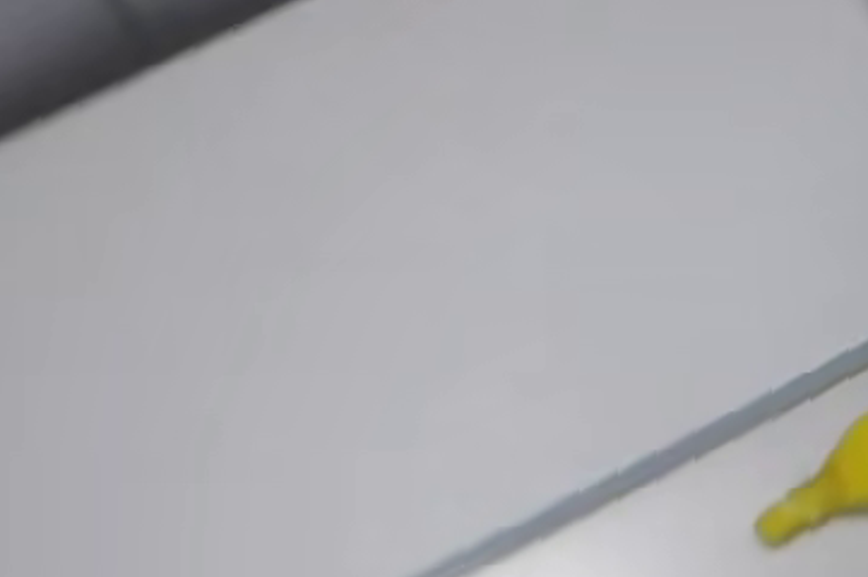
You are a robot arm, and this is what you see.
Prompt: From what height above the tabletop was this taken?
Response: roughly 0.340 metres

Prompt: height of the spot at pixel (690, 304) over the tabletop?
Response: roughly 0.000 metres

